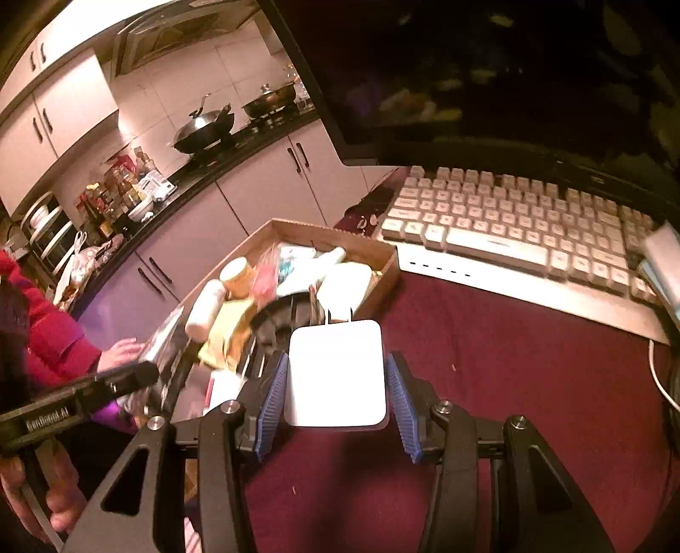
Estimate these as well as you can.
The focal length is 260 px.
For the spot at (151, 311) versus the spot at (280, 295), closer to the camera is the spot at (280, 295).
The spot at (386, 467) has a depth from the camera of 14.7 centimetres.
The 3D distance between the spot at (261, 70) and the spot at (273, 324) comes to 169.6 centimetres.
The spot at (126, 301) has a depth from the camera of 68.9 centimetres.
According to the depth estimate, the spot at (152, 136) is 90.8 centimetres from the camera.
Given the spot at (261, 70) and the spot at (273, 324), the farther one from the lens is the spot at (261, 70).
